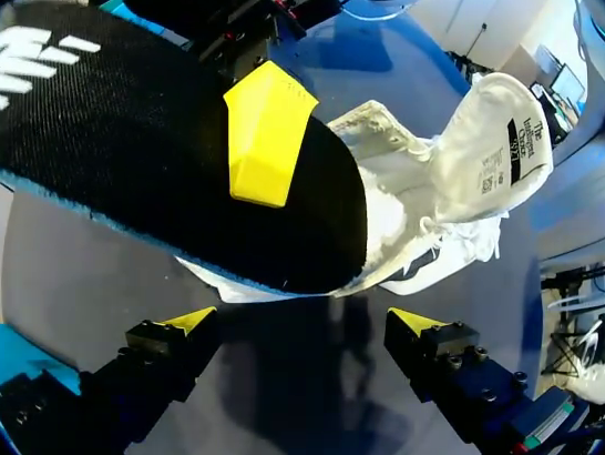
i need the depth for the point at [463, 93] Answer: 11.8 inches.
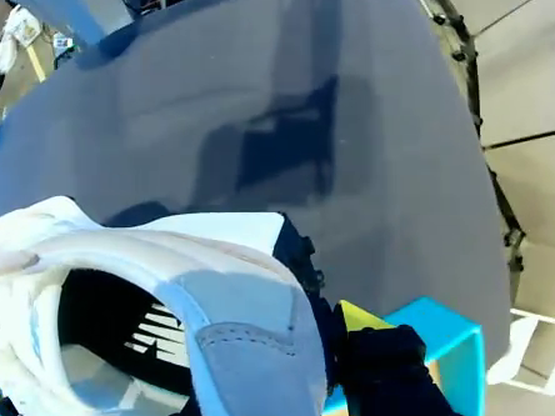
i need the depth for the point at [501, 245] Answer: 15.7 inches.
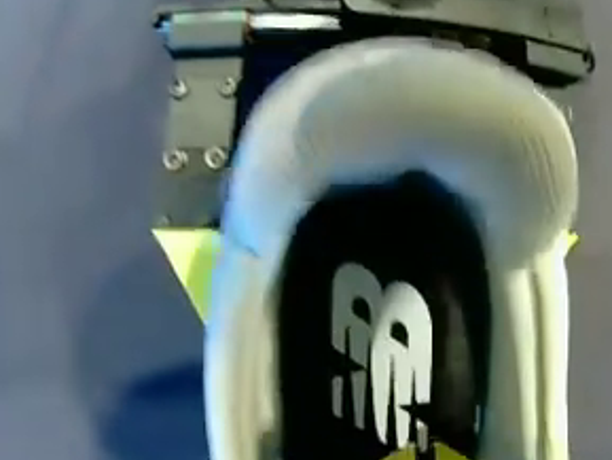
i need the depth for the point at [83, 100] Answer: 7.1 inches.
